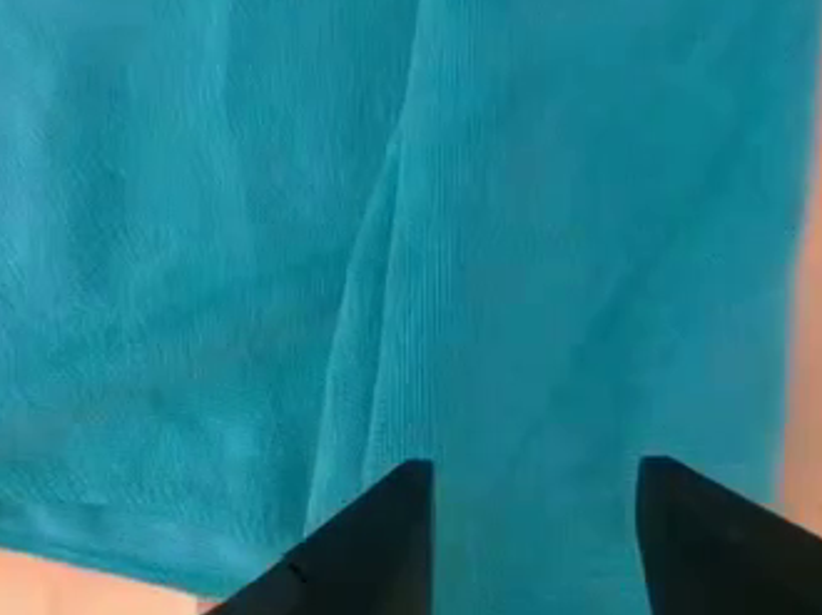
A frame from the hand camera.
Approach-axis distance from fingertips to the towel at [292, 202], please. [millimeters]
65mm.

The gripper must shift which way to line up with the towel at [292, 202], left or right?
Left.

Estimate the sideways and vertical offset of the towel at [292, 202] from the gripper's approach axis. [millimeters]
Left 46mm; up 30mm.

